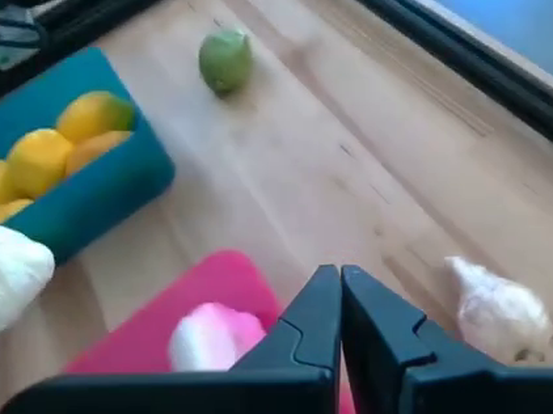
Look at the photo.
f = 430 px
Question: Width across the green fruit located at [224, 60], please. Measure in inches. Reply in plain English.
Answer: To fit around the green fruit located at [224, 60], the fingers should spread 1.8 in.

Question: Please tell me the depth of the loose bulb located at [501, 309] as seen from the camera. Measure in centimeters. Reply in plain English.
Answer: The loose bulb located at [501, 309] has a depth from the camera of 20.6 cm.

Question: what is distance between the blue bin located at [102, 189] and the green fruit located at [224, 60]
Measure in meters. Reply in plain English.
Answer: The green fruit located at [224, 60] lies at a distance from the blue bin located at [102, 189] of about 0.144 m.

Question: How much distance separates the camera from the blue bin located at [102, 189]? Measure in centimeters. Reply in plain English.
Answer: In this image, the depth of the blue bin located at [102, 189] is roughly 30.0 cm.

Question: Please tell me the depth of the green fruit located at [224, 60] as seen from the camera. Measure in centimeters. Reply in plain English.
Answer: Along the camera's viewing axis, the green fruit located at [224, 60] is 35.3 cm out.

